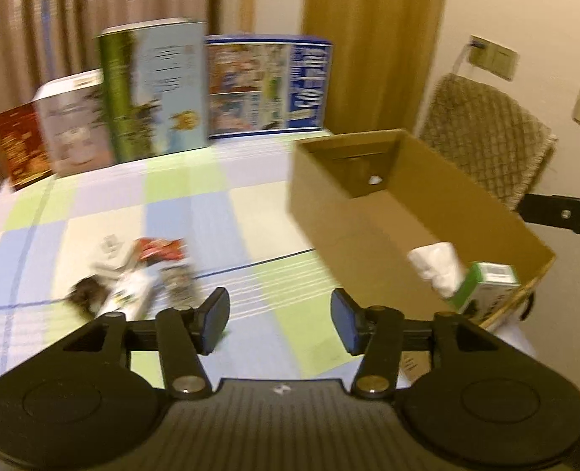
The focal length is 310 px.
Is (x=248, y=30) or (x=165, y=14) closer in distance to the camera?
(x=248, y=30)

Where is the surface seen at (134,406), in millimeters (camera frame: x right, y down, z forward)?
(-30, 35, 50)

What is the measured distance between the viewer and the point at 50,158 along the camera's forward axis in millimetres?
475

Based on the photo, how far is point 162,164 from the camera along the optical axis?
0.579 metres

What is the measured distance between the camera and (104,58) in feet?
1.345

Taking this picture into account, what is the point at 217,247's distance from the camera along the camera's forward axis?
0.441 metres

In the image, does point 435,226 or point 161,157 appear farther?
point 161,157

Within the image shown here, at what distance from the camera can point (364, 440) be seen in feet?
0.153

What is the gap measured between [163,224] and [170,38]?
329 mm

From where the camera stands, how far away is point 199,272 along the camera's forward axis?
15.93 inches

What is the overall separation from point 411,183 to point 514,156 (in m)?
0.418

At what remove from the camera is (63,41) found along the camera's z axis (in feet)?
2.937

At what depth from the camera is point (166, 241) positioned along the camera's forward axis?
415 mm

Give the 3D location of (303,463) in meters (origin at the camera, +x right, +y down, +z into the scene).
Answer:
(0.003, 0.038, 0.042)

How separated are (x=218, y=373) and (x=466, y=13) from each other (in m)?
1.088

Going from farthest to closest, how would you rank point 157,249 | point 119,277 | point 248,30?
point 248,30 → point 157,249 → point 119,277

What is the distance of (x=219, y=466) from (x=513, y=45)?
0.998m

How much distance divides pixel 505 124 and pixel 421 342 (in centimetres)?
84.8

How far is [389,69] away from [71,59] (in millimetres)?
1314

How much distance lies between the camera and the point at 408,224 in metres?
0.516

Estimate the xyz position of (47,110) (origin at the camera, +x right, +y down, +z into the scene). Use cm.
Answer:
(-44.4, -22.2, 41.3)

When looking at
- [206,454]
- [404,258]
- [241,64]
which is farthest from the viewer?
[241,64]

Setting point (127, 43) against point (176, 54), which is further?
point (176, 54)
